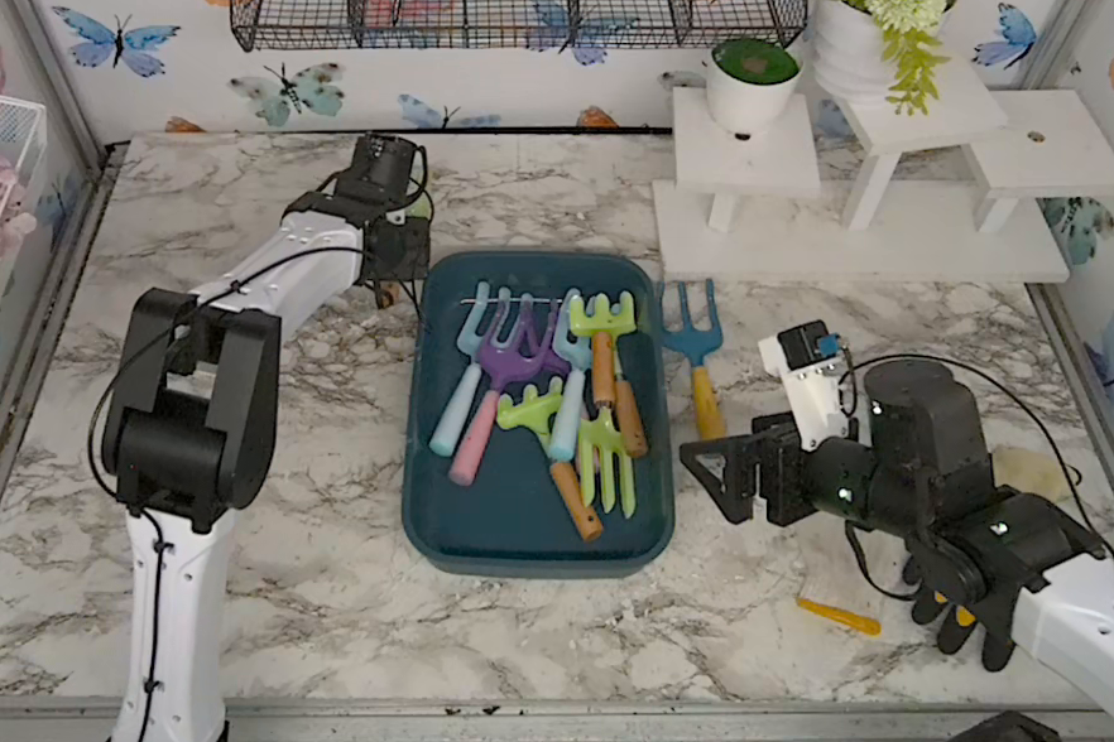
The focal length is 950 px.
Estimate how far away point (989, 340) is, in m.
1.05
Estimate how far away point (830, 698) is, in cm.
82.2
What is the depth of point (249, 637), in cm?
85.6
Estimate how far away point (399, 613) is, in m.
0.87
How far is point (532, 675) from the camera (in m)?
0.84
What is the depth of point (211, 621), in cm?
64.7
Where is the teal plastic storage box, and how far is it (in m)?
(565, 471), 0.923 m
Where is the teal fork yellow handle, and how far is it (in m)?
(706, 403), 0.984 m
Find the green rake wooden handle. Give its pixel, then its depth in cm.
(596, 317), 104.5 cm
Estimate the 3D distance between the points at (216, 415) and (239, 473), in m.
0.04
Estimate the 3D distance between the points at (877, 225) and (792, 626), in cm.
49.1
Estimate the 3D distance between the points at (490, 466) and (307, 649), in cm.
23.7
